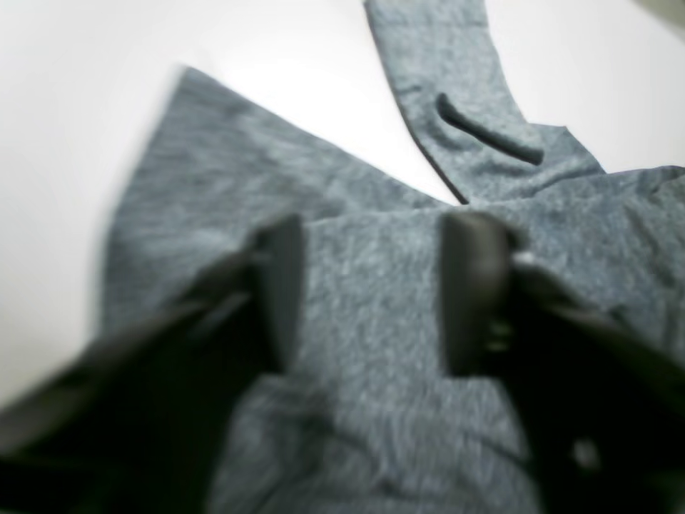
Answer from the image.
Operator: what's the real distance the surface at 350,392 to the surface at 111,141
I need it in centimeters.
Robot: 16.6 cm
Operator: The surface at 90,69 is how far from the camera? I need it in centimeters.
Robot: 18.8 cm
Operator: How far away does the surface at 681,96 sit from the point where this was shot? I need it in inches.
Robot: 14.7 in
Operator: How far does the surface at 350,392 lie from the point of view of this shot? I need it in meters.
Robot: 0.205 m
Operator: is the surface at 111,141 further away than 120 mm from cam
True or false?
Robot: True
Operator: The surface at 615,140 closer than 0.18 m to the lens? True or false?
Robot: False
